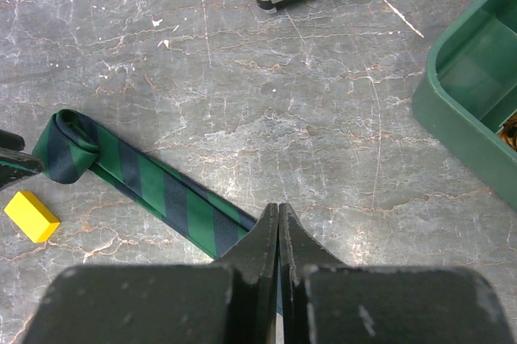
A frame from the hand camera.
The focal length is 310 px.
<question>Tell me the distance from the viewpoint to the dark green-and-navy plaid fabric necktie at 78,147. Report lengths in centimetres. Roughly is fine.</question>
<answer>Around 27 cm.</answer>
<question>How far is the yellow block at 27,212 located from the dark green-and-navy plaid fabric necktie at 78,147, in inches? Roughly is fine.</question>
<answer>Around 4 in.</answer>
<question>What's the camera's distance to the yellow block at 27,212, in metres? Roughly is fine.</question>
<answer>Around 0.30 m.</answer>
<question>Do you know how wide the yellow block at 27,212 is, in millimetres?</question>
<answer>Around 29 mm.</answer>
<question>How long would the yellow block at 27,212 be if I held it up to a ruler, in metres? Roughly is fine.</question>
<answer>Around 0.05 m.</answer>
